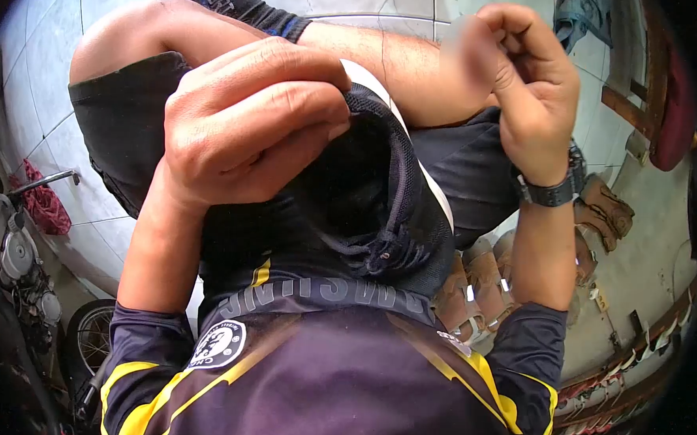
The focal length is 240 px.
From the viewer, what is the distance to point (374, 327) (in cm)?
17.0

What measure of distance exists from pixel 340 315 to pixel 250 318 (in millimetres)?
77

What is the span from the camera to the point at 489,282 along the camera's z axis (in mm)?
573

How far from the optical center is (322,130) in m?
0.124

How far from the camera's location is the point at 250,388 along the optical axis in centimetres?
11.8

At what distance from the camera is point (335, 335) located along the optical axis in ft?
0.525

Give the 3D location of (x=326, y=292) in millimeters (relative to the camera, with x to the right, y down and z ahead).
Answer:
(-21, 71, 224)

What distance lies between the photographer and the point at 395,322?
0.181 metres

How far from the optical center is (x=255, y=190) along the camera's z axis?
0.420 ft

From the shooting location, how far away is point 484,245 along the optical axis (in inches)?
24.67

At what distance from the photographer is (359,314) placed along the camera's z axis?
0.179m

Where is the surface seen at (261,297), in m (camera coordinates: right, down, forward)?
(-0.082, 0.078, 0.214)

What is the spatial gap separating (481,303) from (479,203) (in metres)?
0.461

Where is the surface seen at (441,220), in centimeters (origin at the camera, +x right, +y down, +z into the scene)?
(9.4, 0.3, 23.3)
